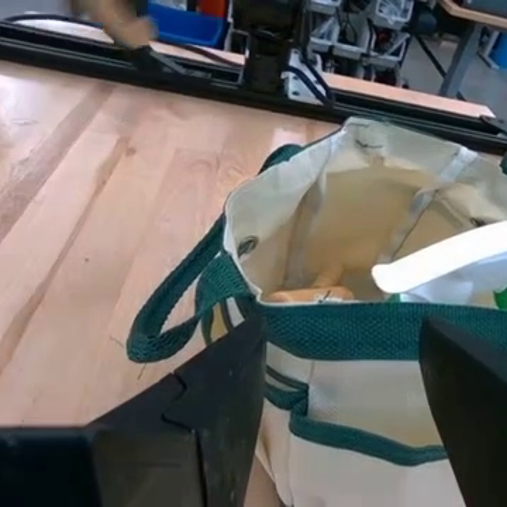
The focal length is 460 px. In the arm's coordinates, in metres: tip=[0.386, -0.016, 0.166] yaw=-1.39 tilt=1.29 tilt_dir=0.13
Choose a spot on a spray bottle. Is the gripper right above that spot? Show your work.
Spray bottle: at (478, 254)
Going straight down, the gripper lands: below the picture
Gap right in the picture ~ 0.058 m
Gap up in the picture ~ 0.058 m
Picture right, in the arm's axes = (cos(yaw), sin(yaw)) = (cos(-1.39), sin(-1.39)) = (0.180, -0.984)
Picture up, in the arm's axes = (-sin(yaw), cos(yaw)) = (0.984, 0.180)
Move = gap right * picture right + gap up * picture up = 0.058 * (0.180, -0.984) + 0.058 * (0.984, 0.180) = (0.068, -0.047) m
New position = tip + move = (0.386, -0.016) + (0.068, -0.047) = (0.454, -0.063) m
Distance to move = sqrt(0.068**2 + (-0.047)**2) = 0.083 m
Lined up (within 0.02 m)? 0.083 >= 0.02, so no
